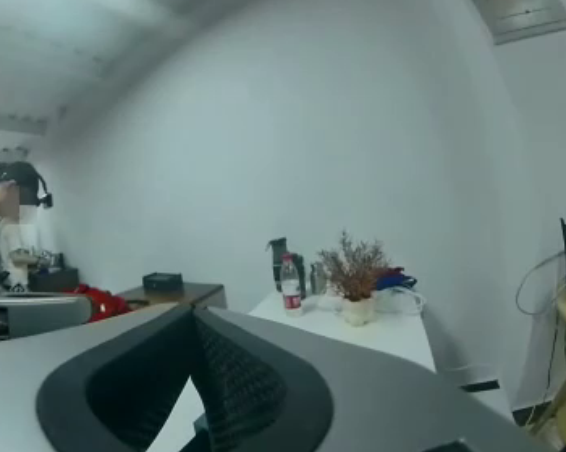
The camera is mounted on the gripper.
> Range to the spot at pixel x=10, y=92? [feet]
Somewhere near 5.1 ft.
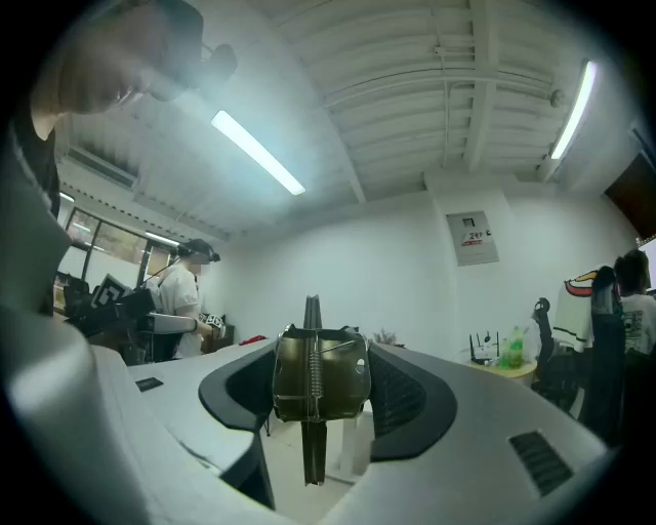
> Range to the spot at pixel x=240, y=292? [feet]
Somewhere near 10.8 ft.
